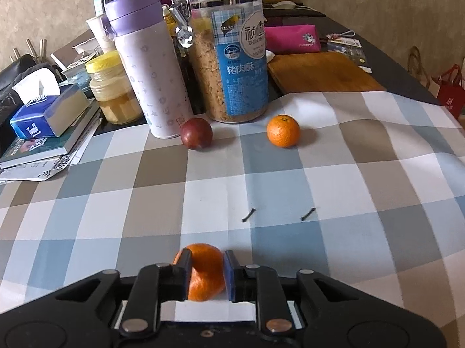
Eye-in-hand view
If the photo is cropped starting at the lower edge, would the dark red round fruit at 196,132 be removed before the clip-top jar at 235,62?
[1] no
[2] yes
2
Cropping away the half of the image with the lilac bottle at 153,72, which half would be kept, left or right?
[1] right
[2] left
1
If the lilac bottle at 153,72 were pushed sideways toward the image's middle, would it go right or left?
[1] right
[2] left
1
